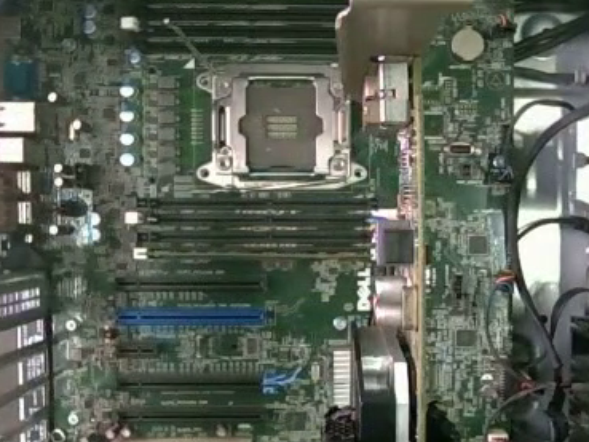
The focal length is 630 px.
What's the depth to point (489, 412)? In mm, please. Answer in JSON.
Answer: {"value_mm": 381}
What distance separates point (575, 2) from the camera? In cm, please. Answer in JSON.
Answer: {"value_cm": 39.2}
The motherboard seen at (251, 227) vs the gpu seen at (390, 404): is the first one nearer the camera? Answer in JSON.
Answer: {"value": false}
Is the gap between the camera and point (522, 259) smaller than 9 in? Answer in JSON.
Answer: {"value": false}
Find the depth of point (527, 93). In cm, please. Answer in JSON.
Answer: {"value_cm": 39.0}
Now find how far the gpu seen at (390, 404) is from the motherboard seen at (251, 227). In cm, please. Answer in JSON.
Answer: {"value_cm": 26.7}
